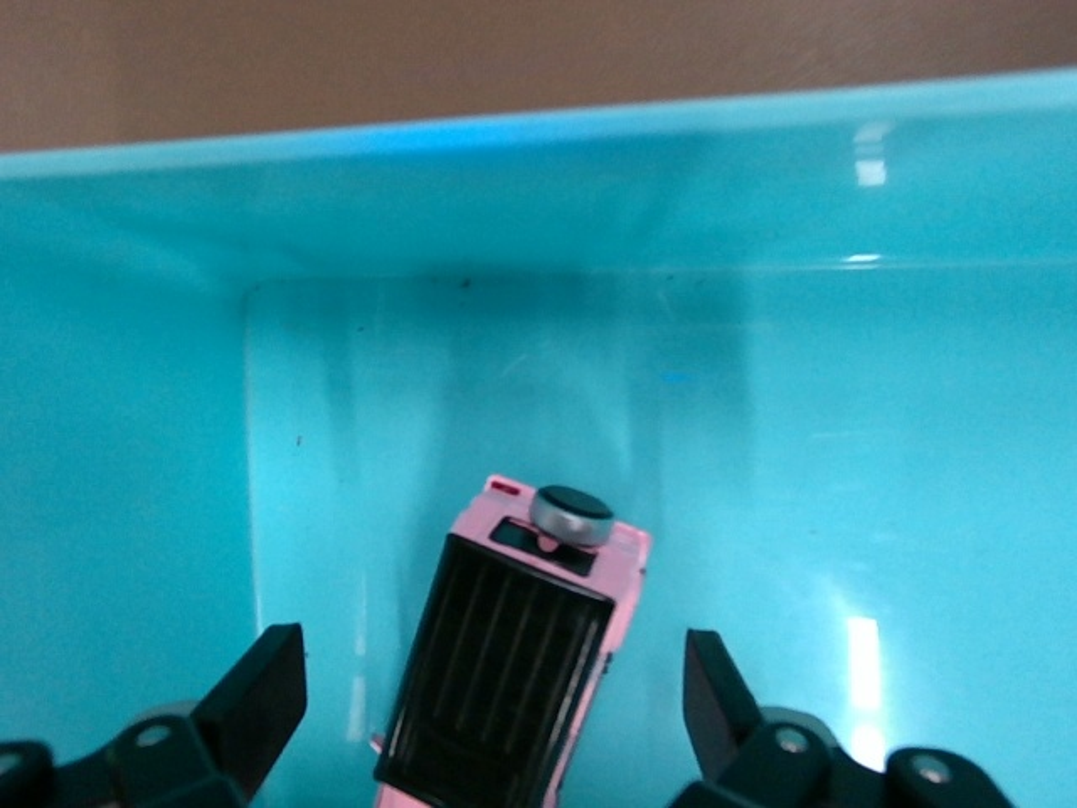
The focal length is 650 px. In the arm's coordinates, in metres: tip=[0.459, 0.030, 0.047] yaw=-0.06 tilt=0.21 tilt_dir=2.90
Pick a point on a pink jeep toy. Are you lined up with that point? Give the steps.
Pink jeep toy: pixel (514, 665)
Spot straight below the gripper: (499, 643)
Gap right in the image ~ 0.004 m
Gap up in the image ~ -0.004 m
Image right, in the arm's axes = (cos(yaw), sin(yaw)) = (cos(-0.06), sin(-0.06)) = (0.998, -0.060)
Image up, in the arm's axes = (-sin(yaw), cos(yaw)) = (0.060, 0.998)
Move = gap right * image right + gap up * image up = 0.004 * (0.998, -0.060) + (-0.004) * (0.060, 0.998) = (0.004, -0.004) m
Goal = tip + move = (0.459, 0.030) + (0.004, -0.004) = (0.463, 0.026) m
Distance to move = sqrt(0.004**2 + (-0.004)**2) = 0.006 m
Lined up (within 0.02 m)? 0.006 < 0.02, so yes
